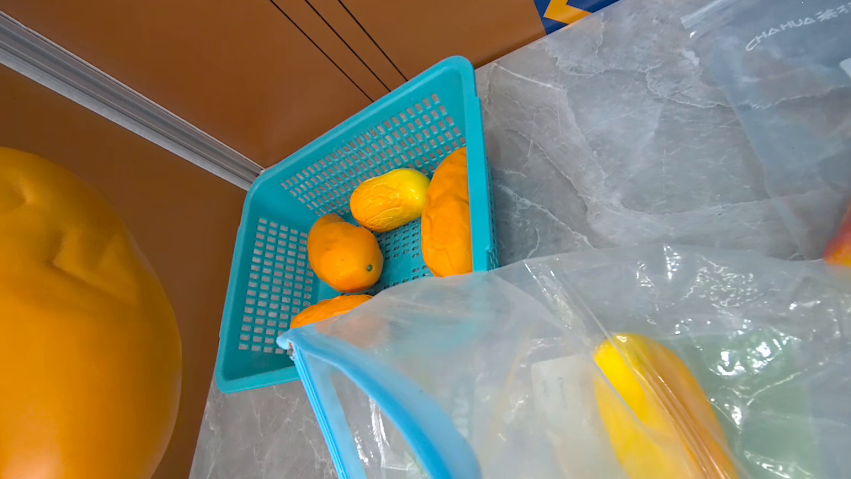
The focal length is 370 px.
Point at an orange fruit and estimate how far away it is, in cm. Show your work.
Pixel: (340, 243)
Endpoints: (330, 285), (357, 226)
Span in the image = √((357 - 330)² + (285 - 226)²) = 65 px
True span ≈ 7.1 cm
Distance = focal length · true span / span in the image = 370 · 7.1 / 65 = 40.4 cm
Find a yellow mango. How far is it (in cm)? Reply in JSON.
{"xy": [388, 200], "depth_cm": 43.0}
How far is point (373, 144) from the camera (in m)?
0.430
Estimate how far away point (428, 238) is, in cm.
36.2
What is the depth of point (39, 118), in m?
0.508
